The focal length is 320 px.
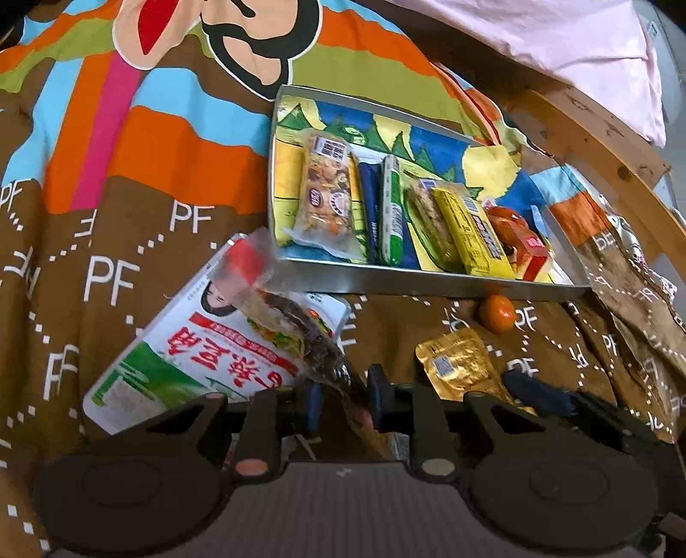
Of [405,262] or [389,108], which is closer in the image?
[405,262]

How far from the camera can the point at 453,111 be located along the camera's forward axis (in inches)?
16.29

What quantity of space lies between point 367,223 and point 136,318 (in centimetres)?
18.3

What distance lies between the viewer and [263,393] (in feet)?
0.299

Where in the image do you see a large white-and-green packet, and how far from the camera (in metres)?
[188,356], 0.139 metres

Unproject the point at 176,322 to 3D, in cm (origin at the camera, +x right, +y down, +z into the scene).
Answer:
(-9.0, 1.3, 15.2)

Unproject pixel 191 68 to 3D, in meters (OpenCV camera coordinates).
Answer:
(-0.141, -0.210, 0.209)

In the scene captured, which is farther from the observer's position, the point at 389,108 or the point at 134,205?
the point at 389,108

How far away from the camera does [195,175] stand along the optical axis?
0.671 feet

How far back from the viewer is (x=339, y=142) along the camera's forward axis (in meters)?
0.261

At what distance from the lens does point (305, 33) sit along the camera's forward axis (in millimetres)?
311

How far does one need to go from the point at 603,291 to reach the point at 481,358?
0.240m

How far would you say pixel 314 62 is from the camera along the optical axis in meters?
0.322

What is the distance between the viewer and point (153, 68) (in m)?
0.192

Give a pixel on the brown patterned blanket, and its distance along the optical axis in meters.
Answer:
(129, 240), 0.150 meters

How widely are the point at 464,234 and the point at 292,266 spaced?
145 mm

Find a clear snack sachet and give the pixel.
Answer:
(274,296)

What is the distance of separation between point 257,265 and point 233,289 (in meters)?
0.025

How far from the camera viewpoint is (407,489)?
5.4 cm

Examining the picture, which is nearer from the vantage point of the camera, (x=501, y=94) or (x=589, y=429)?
(x=589, y=429)
